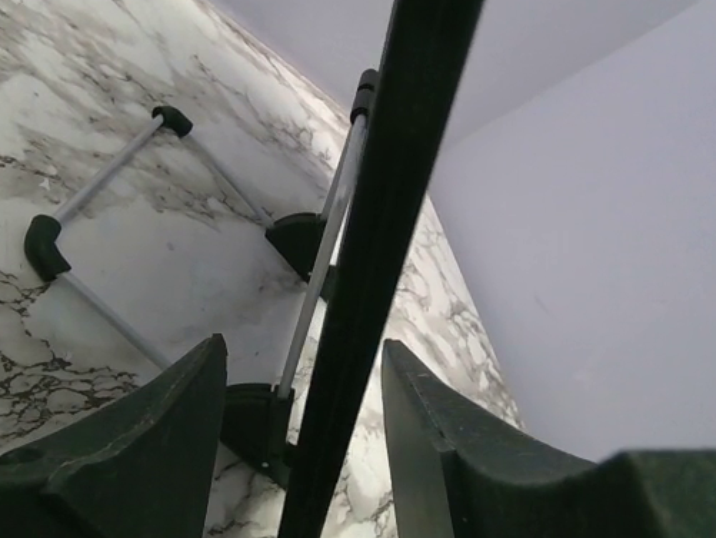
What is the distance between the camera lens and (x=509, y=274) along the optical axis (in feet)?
2.466

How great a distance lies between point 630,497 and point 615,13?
75.6 centimetres

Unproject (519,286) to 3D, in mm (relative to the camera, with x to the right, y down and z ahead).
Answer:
(210, 24, 742)

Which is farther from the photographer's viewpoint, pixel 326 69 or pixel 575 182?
pixel 575 182

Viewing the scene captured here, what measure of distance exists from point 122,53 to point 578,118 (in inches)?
23.83

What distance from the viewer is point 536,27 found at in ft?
2.120

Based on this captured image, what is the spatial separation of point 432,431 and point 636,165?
0.712 meters

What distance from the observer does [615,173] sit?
0.711m

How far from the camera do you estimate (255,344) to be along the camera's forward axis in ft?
0.973

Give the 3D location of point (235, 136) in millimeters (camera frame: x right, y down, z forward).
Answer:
(-85, -91, 385)

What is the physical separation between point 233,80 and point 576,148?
490 mm

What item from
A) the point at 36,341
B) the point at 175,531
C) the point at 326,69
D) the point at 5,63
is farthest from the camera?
the point at 326,69

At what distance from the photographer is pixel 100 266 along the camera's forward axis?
0.229 metres

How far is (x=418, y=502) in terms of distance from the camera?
92mm

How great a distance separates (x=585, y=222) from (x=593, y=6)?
9.74 inches

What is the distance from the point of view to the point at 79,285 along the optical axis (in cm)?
21.4

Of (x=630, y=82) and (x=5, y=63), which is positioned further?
(x=630, y=82)

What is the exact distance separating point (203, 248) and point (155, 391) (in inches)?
8.02

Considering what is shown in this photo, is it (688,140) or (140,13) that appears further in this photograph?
(688,140)

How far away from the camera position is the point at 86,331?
208 mm

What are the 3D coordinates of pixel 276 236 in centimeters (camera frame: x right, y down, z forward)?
(-5.2, -2.0, 35.2)

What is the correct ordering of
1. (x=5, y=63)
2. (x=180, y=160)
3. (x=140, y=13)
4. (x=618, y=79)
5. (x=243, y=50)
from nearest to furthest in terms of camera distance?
(x=5, y=63) < (x=180, y=160) < (x=140, y=13) < (x=243, y=50) < (x=618, y=79)

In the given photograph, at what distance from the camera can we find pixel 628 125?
71.4 centimetres
